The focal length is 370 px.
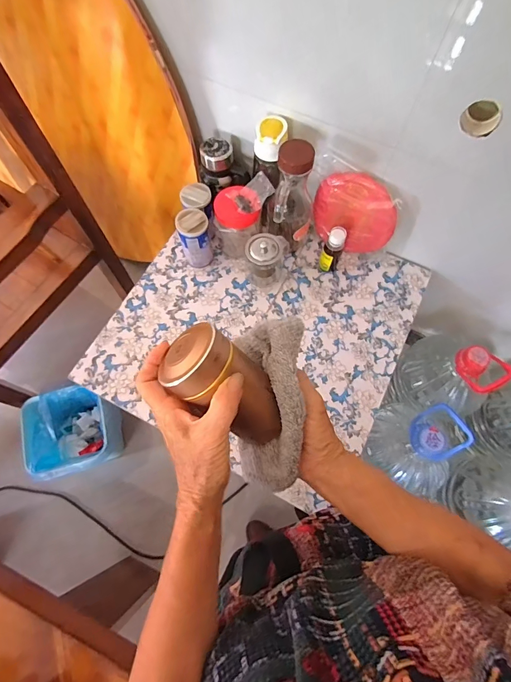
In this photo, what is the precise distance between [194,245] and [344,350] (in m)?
0.382

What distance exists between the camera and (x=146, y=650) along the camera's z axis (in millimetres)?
283

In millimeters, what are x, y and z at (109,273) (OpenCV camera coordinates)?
(-458, -212, 1143)

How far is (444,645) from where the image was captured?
22.6 centimetres

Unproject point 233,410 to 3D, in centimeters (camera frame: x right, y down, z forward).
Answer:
(-1.7, 5.5, 28.9)

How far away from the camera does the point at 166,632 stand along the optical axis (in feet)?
0.930

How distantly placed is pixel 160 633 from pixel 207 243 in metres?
0.649

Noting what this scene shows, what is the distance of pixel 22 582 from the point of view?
0.506 metres

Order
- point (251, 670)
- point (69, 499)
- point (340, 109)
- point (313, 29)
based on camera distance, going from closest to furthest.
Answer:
point (251, 670)
point (313, 29)
point (340, 109)
point (69, 499)

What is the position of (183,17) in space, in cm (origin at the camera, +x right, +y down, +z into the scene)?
(-12.6, -56.8, 64.1)

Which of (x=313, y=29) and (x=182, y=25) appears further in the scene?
(x=182, y=25)

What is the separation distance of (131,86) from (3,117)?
0.246 meters

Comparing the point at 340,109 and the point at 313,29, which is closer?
the point at 313,29

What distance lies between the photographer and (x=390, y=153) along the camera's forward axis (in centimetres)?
65.7

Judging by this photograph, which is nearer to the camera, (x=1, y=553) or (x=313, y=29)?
(x=313, y=29)

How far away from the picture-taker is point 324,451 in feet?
1.115

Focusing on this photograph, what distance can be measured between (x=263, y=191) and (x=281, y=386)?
0.515 meters

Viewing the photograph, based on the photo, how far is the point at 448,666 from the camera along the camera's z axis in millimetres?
210

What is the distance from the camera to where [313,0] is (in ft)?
1.761

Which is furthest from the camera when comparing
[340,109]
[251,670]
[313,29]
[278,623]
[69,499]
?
[69,499]

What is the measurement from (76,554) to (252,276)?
99.8 centimetres

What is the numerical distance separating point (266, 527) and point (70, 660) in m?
0.731

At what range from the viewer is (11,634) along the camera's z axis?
495 mm
